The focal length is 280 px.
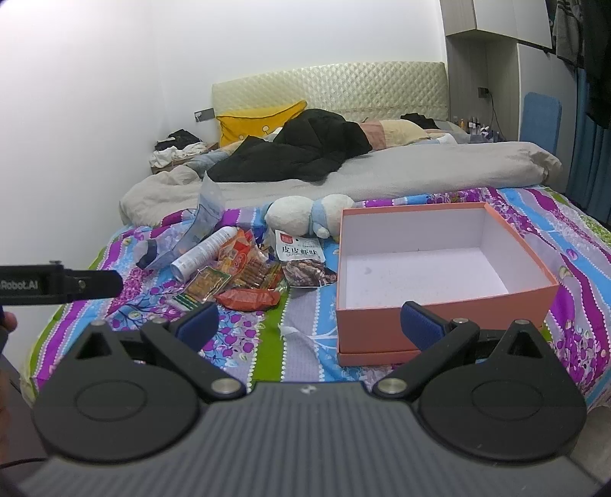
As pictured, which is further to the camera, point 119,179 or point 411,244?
point 119,179

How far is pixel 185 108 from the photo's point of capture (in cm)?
201.7

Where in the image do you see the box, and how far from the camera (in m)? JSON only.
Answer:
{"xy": [438, 267], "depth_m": 0.557}

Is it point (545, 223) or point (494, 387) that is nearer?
point (494, 387)

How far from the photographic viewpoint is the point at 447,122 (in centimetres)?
162.4

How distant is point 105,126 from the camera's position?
1.276 m

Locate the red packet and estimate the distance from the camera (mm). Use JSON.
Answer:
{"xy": [248, 298], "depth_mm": 541}

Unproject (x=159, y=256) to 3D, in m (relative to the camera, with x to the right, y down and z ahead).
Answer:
(-0.366, 0.048, 0.620)

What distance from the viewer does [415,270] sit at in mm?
562

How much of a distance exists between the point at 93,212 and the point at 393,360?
5.196 ft

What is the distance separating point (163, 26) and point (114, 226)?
5.573 ft

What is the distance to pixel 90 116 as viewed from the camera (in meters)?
1.125

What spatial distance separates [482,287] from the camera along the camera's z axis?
1.564 feet

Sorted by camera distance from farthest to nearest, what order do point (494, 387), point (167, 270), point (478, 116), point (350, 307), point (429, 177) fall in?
point (478, 116), point (429, 177), point (167, 270), point (350, 307), point (494, 387)

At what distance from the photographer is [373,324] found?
33.9 cm

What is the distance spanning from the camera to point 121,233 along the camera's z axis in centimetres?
90.3

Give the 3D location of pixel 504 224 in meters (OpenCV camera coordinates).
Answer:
(0.378, -0.024, 0.458)

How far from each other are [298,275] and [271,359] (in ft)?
0.639

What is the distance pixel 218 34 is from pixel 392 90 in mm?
1419
